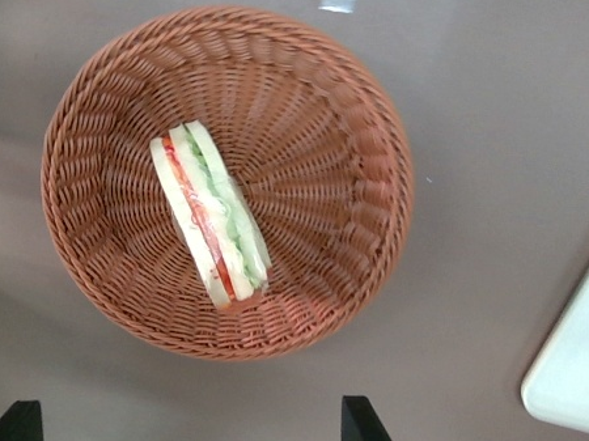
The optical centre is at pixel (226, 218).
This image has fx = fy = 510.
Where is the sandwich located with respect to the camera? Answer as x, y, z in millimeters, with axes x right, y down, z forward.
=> -11, -4, 371
